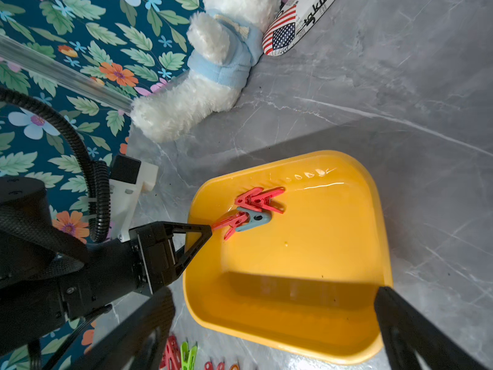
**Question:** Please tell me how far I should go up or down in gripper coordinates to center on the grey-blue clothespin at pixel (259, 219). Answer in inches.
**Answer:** The TCP, moving up or down in gripper coordinates to center on the grey-blue clothespin at pixel (259, 219), needs to go 3.4 in down.

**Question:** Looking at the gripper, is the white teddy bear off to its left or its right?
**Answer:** Horizontally, the white teddy bear is offset from the gripper to the left.

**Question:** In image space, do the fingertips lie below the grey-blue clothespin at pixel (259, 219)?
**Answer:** Yes.

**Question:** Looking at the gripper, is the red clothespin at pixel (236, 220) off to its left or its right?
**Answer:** Horizontally, the red clothespin at pixel (236, 220) is offset from the gripper to the left.

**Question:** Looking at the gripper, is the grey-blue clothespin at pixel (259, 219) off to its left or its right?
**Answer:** Horizontally, the grey-blue clothespin at pixel (259, 219) is offset from the gripper to the left.

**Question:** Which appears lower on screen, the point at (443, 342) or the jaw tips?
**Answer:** In the picture, the point at (443, 342) appears lower than the jaw tips.

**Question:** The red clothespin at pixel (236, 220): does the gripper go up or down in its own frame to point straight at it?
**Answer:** In the gripper's own frame, the vertical direction toward the red clothespin at pixel (236, 220) is down.

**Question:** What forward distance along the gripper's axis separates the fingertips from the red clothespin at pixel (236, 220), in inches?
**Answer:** The forward distance from the fingertips along the gripper's pointing direction to the red clothespin at pixel (236, 220) is 6.9 in.

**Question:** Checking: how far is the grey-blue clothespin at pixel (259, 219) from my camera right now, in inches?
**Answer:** The grey-blue clothespin at pixel (259, 219) has a depth from the camera of 11.3 in.

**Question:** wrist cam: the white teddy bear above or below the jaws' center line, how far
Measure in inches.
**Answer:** In the wrist view, the vertical jog that puts the tool tip in line with the white teddy bear is 5.1 in up.

